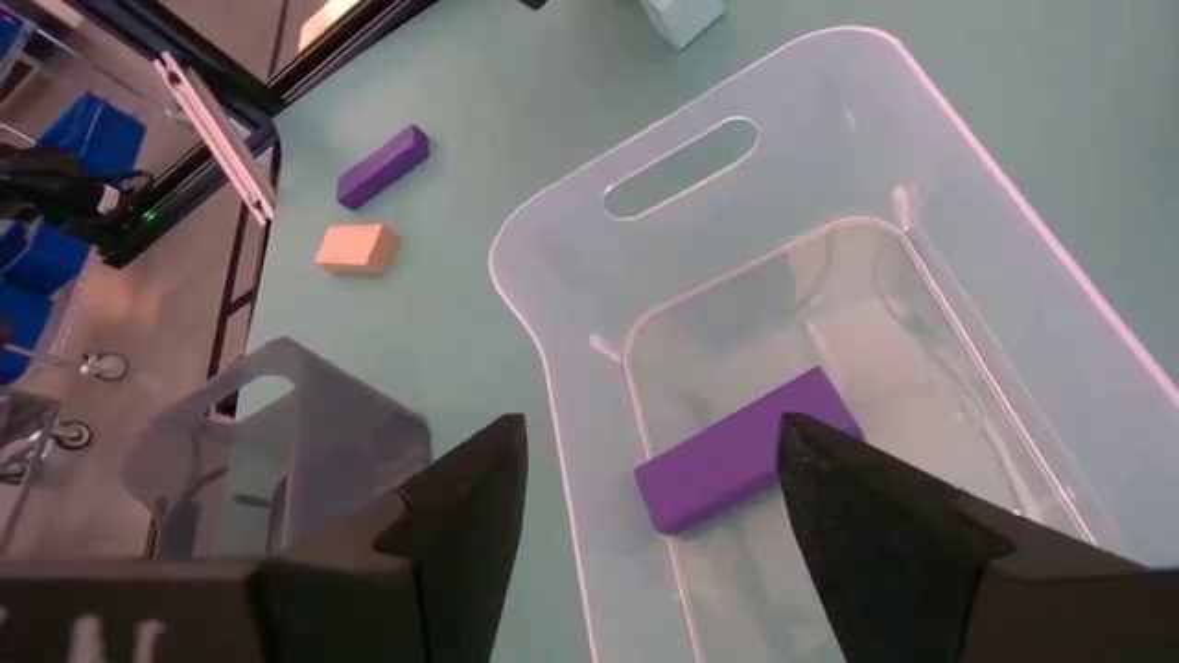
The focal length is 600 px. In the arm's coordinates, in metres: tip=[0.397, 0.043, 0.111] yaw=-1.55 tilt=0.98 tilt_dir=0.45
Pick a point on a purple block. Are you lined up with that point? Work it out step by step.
Purple block: at (754, 448)
Spot straight below the gripper: (811, 531)
Gap right in the picture ≈ -0.009 m
Gap up in the picture ≈ 0.025 m
Picture right, in the arm's axes = (cos(yaw), sin(yaw)) = (cos(-1.55), sin(-1.55)) = (0.021, -1.000)
Picture up, in the arm's axes = (-sin(yaw), cos(yaw)) = (1.000, 0.021)
Move = gap right * picture right + gap up * picture up = -0.009 * (0.021, -1.000) + 0.025 * (1.000, 0.021) = (0.025, 0.010) m
Target = tip + move = (0.397, 0.043) + (0.025, 0.010) = (0.422, 0.053) m
Distance to move = sqrt(0.025^2 + 0.010^2) = 0.027 m
Lined up (within 0.02 m)? 0.027 >= 0.02, so no
